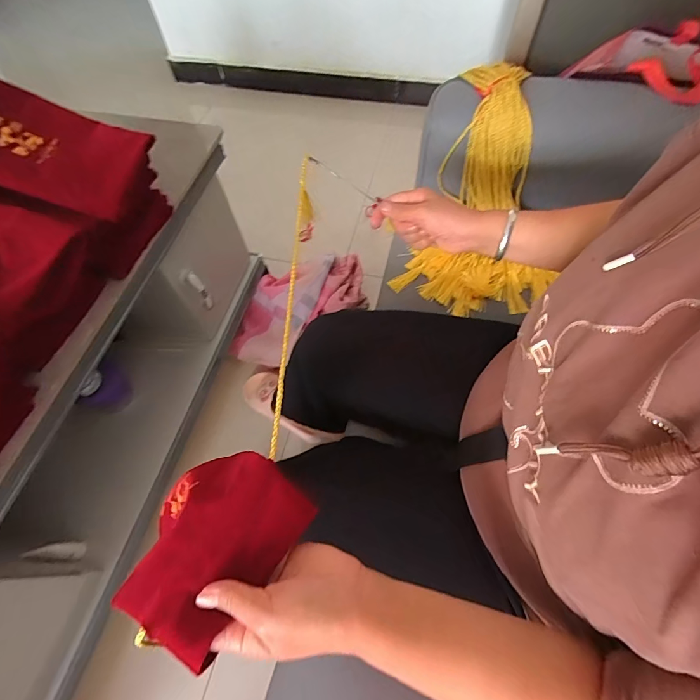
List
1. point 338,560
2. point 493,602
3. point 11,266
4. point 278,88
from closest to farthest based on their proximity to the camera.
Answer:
point 338,560 → point 493,602 → point 11,266 → point 278,88

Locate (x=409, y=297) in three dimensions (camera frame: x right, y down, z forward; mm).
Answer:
(113, -100, 712)

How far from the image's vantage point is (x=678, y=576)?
16.5 cm

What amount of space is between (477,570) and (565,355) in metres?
0.26

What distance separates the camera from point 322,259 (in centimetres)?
104.1

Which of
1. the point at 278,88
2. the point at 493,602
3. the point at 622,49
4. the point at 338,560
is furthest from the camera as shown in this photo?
the point at 278,88

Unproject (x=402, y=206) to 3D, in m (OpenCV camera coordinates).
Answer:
(0.067, -0.183, 0.480)

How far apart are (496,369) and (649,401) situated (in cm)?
24.7

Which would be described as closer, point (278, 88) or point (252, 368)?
point (252, 368)

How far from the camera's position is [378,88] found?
1538 millimetres

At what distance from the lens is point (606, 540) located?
19.5 centimetres

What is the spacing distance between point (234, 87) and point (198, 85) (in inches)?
8.20

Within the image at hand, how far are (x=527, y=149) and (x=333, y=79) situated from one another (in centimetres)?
122.7

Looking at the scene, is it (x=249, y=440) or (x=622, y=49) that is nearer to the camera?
(x=622, y=49)

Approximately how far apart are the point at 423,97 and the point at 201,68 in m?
0.96

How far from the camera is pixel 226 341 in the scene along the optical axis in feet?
3.18

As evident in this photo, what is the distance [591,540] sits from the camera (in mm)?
202

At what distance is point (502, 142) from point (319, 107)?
122.2 centimetres

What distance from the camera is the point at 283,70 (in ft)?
4.94

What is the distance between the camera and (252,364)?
101.6 cm

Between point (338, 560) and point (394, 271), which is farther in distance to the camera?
point (394, 271)

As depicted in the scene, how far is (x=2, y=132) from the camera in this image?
47.7 centimetres

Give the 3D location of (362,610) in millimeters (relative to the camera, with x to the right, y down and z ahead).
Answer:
(9, 180, 261)
